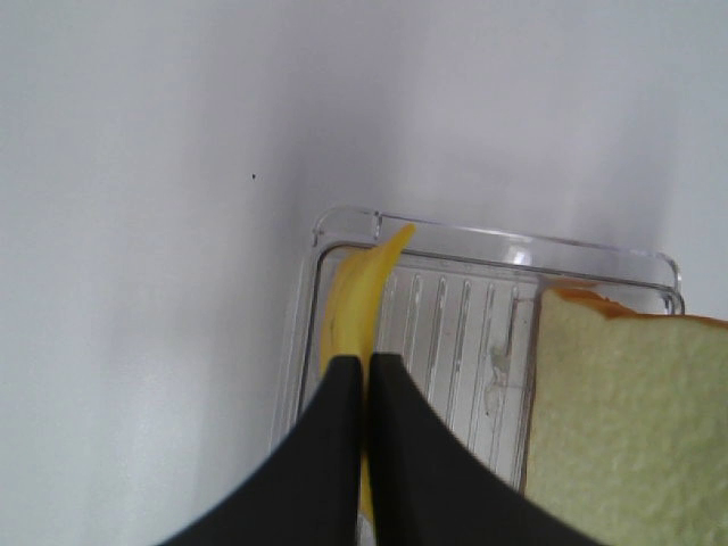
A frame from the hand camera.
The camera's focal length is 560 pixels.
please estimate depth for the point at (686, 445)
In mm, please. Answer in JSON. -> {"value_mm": 166}
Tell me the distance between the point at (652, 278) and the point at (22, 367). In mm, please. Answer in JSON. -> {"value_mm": 263}
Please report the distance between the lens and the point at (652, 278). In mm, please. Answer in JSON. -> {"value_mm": 261}
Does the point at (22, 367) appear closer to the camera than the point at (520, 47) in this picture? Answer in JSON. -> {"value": true}
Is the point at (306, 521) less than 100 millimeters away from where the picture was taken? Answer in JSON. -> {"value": true}
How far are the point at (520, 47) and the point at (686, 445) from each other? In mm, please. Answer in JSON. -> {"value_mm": 167}
